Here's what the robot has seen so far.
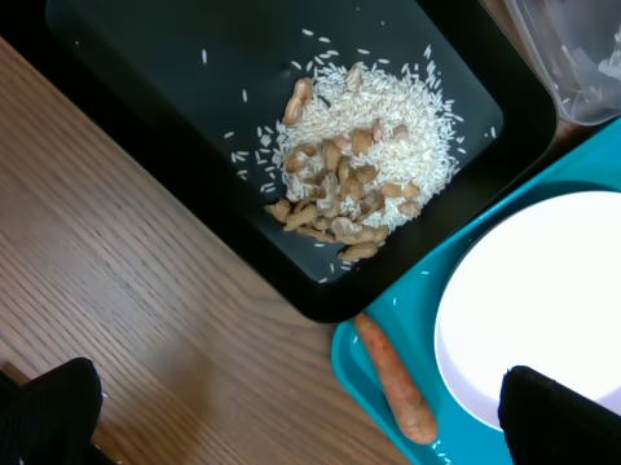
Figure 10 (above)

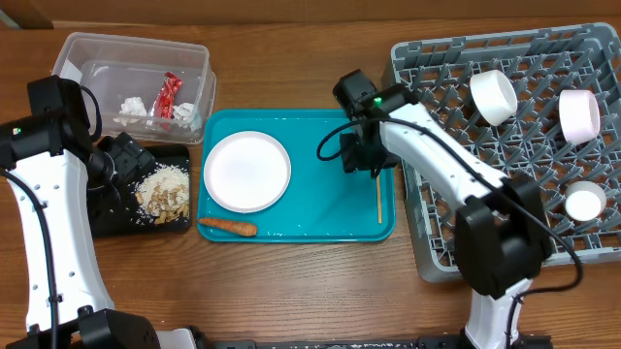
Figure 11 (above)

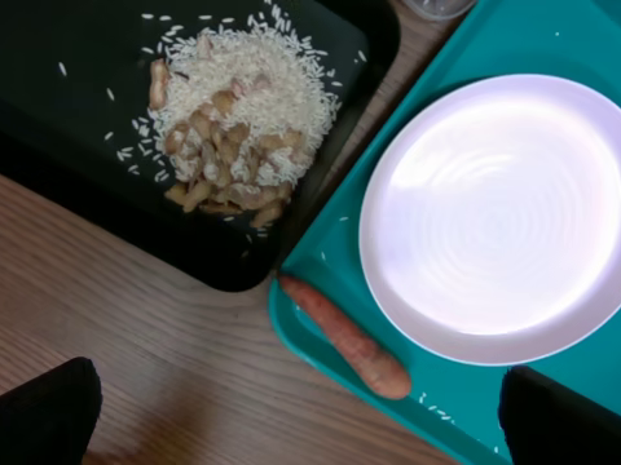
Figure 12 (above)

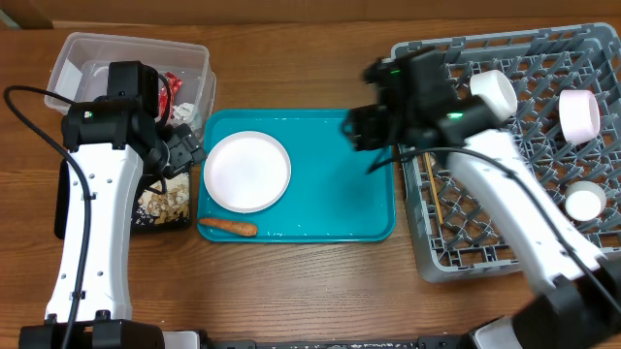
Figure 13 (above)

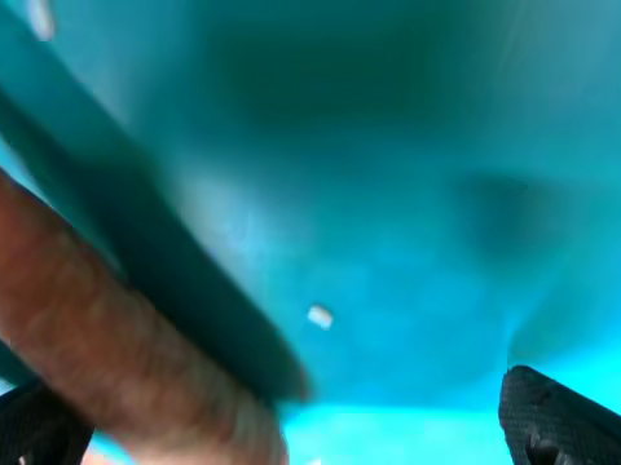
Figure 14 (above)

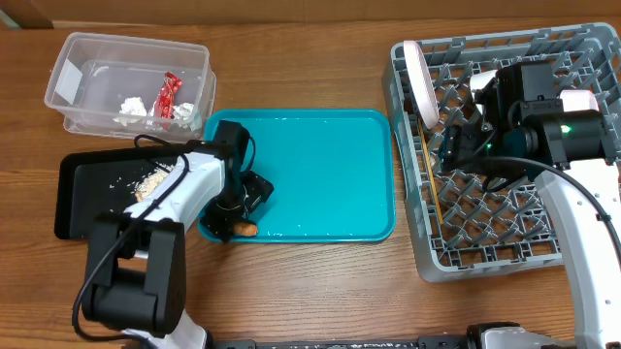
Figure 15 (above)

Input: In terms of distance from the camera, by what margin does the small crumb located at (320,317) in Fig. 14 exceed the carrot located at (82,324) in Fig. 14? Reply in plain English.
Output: About 26 millimeters.
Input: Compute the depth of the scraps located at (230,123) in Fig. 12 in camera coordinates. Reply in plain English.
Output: Maybe 250 millimeters.
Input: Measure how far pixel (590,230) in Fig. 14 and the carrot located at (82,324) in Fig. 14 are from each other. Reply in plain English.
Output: It comes to 94 millimeters.
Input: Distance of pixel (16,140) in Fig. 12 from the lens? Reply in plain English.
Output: 264 millimeters.
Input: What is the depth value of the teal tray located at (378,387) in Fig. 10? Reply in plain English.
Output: About 315 millimeters from the camera.
